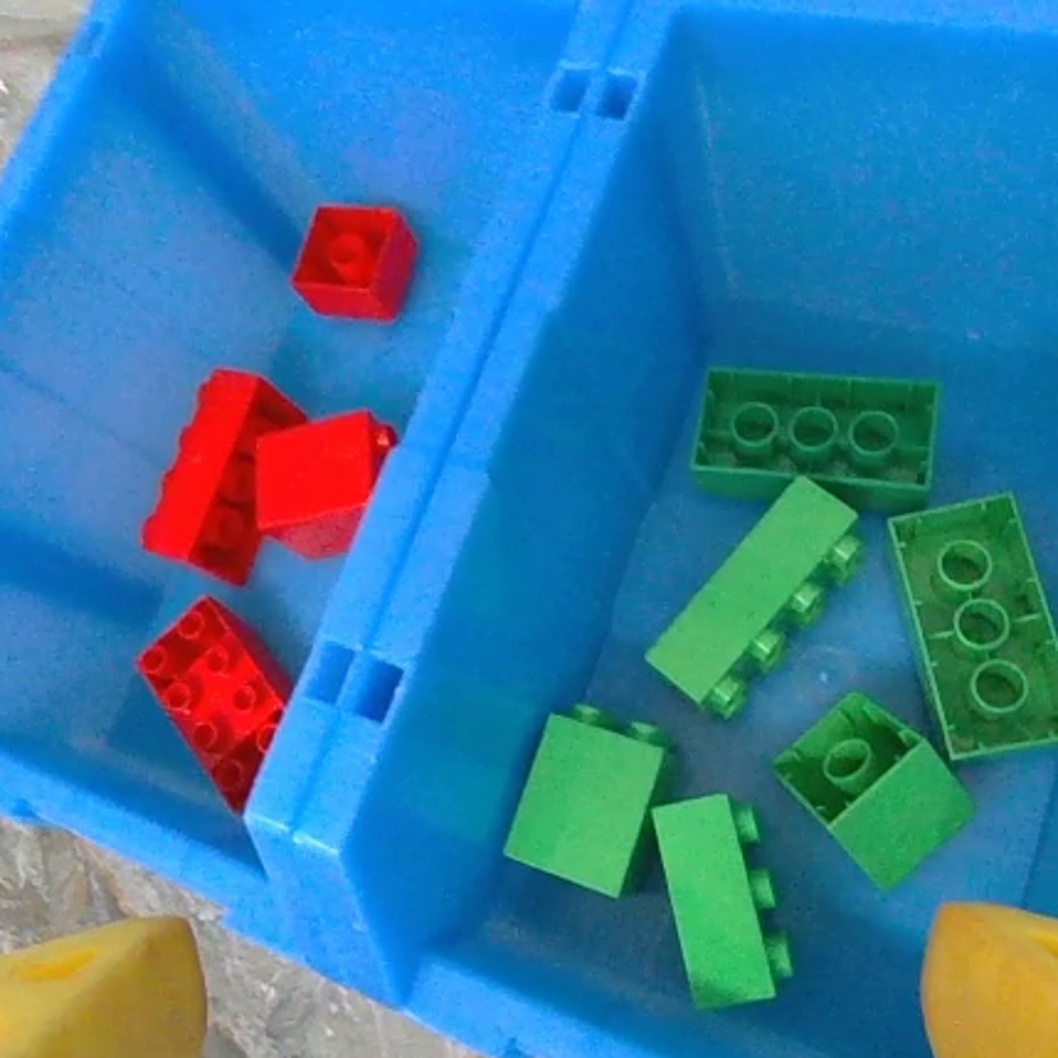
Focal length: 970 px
### is the red lego located at [361, 247] less than 0.73 in across
No

### Identify the direction, left or right, in which the red lego located at [361, 247] must move to be horizontally centred in the picture.
right

